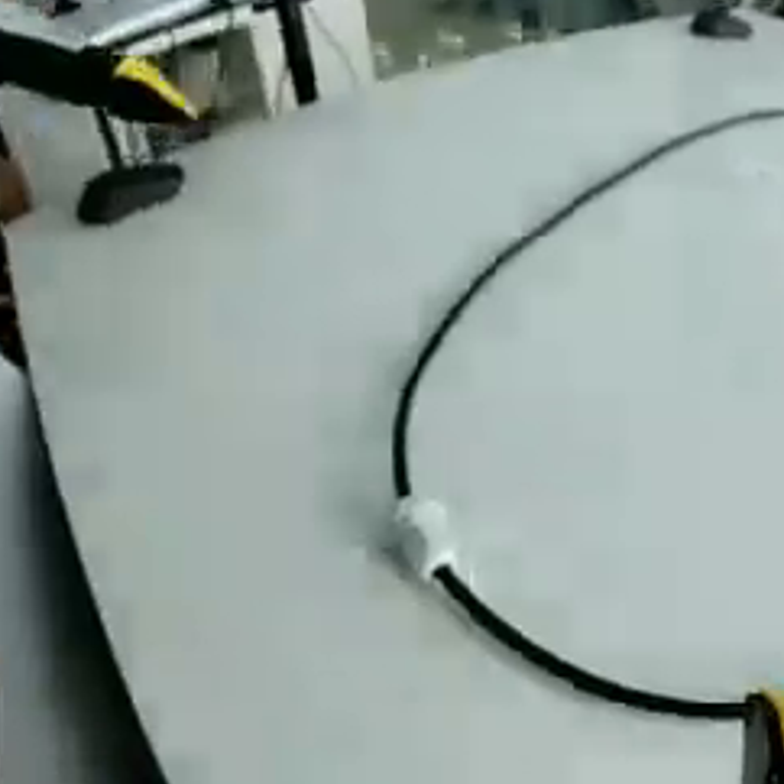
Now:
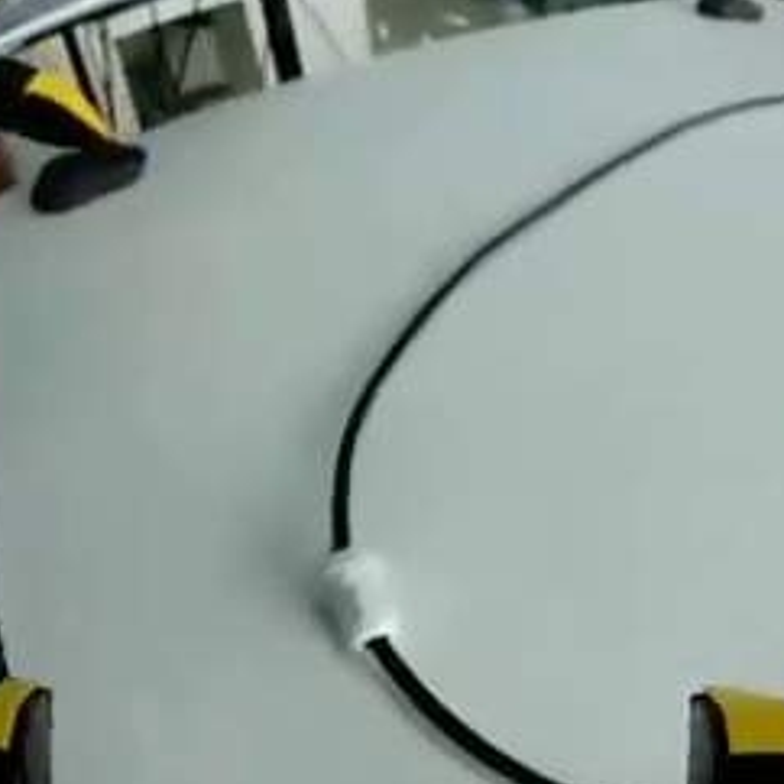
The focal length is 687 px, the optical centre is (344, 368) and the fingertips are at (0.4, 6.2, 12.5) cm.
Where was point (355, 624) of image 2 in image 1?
[422, 558]
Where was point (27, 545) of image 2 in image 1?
[110, 513]
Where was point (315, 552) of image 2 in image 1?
[382, 500]
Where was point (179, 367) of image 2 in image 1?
[240, 352]
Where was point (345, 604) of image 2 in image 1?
[413, 543]
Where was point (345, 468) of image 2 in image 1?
[401, 430]
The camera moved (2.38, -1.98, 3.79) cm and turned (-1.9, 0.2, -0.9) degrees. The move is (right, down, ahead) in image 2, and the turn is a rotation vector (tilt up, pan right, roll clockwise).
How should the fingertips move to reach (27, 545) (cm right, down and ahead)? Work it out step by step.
Same point in image 1: (110, 513)
Lens distortion: too large to triangulate
Depth: about 26.0 cm
Right of the camera: about -13.3 cm
Down from the camera: about 7.5 cm
Offset = (right, down, depth) - fingertips = (-13.3, 7.5, 26.0) - (0.4, 6.2, 12.5) = (-13.7, 1.3, 13.5) cm
Would closing now pinch that exact spot? no
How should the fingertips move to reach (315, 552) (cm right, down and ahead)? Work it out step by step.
Same point in image 1: (382, 500)
Lens distortion: small
Corrected for the turn = (382, 500) rotated by (1.9, -0.2, 0.9) degrees = (377, 477)
Shift in y = 477 - 552 = -75 px
Pixels from centre = 477 - 368 = 109 px
Depth = (focal length * move down - pixels from centre * move ahead) / shift = (687 * (-1.98) - 109 * 3.79) / (-75) = (-1360.26 - 413.11) / (-75) = -1773.37 / (-75) = 23.6 cm
Right of the camera: about -1.0 cm
Down from the camera: about 6.5 cm
Offset = (right, down, depth) - fingertips = (-1.0, 6.5, 23.6) - (0.4, 6.2, 12.5) = (-1.4, 0.3, 11.1) cm
Would closing now pinch that exact spot? no
